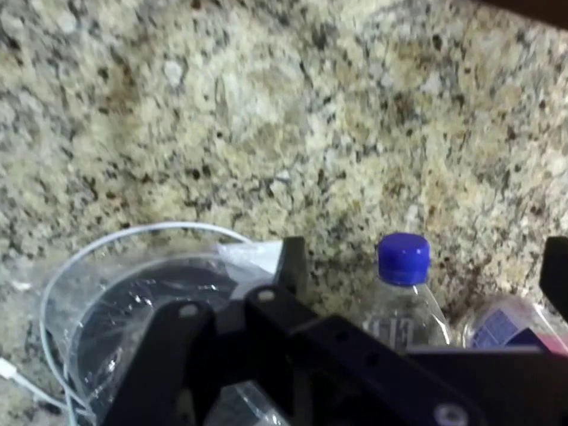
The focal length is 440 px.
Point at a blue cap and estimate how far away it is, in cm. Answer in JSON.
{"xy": [404, 247], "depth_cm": 24.7}
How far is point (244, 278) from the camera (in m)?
0.270
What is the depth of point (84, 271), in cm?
26.6
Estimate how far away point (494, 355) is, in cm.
9.8
